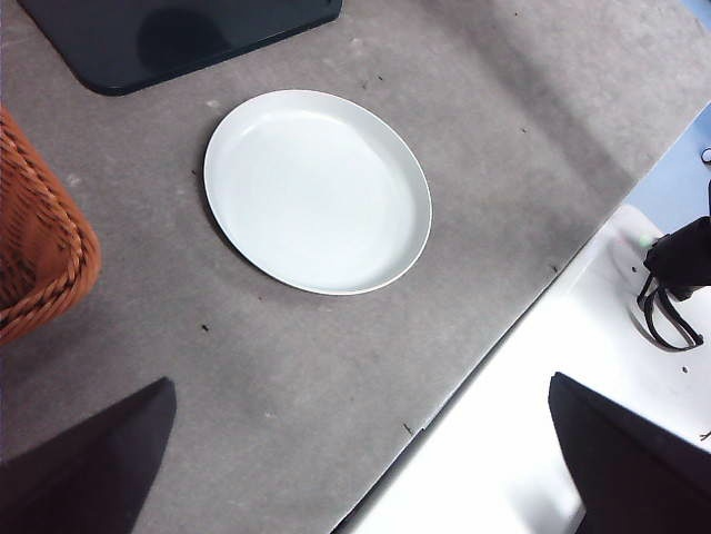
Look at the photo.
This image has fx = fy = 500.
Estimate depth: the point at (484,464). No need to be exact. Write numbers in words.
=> Thirty-eight centimetres
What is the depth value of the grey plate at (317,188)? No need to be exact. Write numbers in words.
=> Forty-two centimetres
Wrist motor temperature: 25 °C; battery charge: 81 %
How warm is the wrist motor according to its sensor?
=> The wrist motor is at 25 °C.
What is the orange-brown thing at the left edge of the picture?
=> a woven basket
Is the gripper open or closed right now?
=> open
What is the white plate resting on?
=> a grey surface
